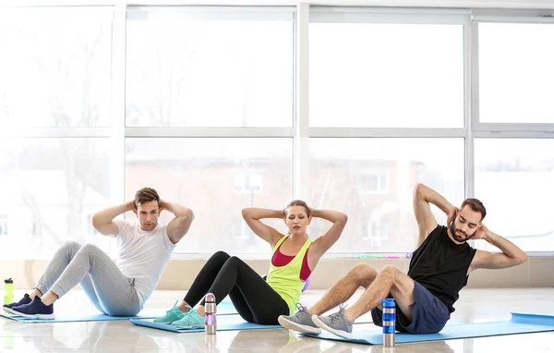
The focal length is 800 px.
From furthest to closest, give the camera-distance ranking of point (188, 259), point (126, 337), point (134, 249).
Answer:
point (188, 259)
point (134, 249)
point (126, 337)

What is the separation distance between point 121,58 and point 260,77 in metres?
1.40

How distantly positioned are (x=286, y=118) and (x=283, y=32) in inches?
34.3

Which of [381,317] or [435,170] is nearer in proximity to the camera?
[381,317]

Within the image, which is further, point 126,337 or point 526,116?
point 526,116

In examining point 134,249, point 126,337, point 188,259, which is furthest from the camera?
point 188,259

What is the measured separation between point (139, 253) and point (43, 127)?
125 inches

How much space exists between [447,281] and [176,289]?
3.91m

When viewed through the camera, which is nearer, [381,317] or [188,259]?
[381,317]

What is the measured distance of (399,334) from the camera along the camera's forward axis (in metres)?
4.46

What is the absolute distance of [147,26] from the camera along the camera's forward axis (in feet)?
26.0

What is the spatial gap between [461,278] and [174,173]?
4.17m

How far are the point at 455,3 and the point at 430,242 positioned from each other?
4.08m

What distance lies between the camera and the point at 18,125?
7941 millimetres

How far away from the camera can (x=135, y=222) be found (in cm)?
552

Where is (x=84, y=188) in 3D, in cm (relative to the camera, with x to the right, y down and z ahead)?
(-193, 12, 800)

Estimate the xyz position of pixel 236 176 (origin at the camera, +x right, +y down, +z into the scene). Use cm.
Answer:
(-41, 0, 807)

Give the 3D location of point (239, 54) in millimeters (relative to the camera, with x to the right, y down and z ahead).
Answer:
(-379, -1230, 8070)

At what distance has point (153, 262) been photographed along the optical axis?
17.2 ft

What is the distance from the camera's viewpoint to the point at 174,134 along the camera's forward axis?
7934 millimetres

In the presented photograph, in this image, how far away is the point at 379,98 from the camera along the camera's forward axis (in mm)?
8172

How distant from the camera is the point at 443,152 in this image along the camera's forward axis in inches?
324

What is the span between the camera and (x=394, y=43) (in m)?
8.19
